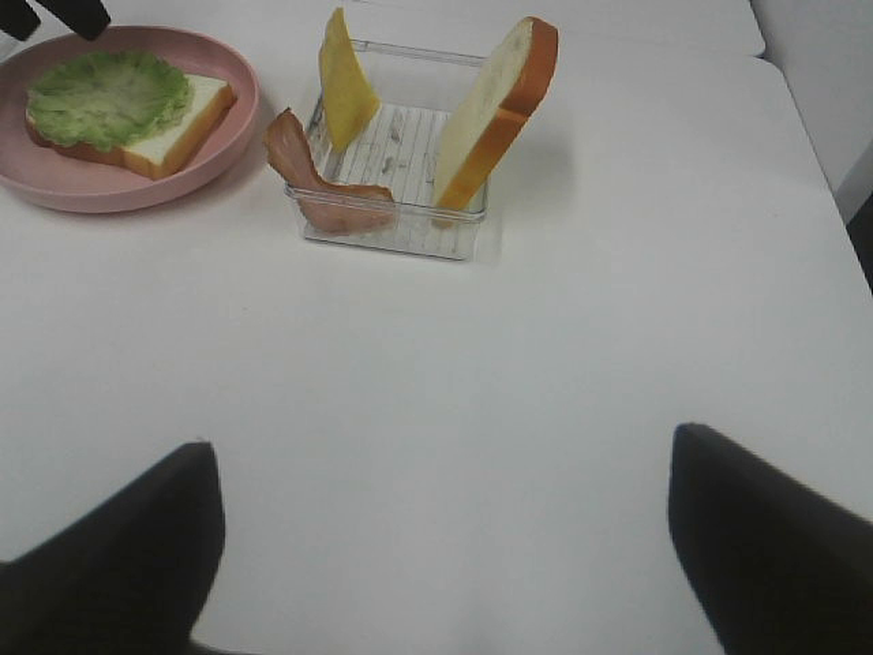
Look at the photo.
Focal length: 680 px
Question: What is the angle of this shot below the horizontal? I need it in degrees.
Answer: 53°

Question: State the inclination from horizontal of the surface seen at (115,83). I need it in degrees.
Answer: 2°

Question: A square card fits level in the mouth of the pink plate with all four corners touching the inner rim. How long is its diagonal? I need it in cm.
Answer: 19 cm

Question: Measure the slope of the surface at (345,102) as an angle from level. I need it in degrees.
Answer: 78°

